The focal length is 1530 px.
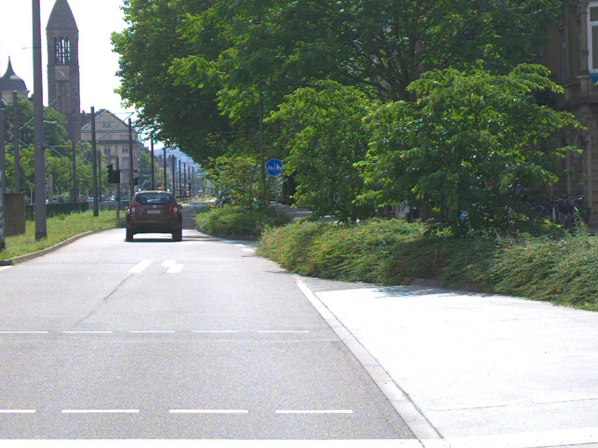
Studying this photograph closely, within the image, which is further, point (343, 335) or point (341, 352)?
point (343, 335)

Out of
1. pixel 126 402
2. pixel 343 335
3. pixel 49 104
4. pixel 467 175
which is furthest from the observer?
pixel 49 104

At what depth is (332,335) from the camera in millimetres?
15848

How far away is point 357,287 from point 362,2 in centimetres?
3168

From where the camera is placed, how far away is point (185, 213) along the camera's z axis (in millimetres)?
47992

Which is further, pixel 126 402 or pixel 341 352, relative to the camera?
pixel 341 352

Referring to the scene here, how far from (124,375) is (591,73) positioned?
136ft

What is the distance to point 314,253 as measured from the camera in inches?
1146

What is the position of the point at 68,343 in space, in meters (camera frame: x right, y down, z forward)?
(-2.23, 1.15, 14.71)

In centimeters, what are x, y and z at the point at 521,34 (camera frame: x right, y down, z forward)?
(758, -641, 5227)

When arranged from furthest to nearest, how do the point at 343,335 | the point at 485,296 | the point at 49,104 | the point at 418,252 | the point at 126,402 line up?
the point at 49,104 → the point at 418,252 → the point at 485,296 → the point at 343,335 → the point at 126,402

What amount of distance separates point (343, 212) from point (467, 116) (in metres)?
8.18

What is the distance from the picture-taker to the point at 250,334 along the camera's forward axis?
15.9 meters

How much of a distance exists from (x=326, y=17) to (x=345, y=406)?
45.4 metres

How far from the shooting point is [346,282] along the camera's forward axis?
2472cm

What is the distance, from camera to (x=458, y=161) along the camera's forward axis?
2324 cm

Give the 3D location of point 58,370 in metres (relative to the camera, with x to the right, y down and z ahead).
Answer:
(-1.97, 1.20, 12.51)

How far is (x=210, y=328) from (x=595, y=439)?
8.06 m

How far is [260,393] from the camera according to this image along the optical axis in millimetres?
11021

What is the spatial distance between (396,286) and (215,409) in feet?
41.9

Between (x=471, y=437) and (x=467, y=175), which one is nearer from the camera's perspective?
(x=471, y=437)

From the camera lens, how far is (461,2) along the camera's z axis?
58242 millimetres

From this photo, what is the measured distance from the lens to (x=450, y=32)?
59173mm
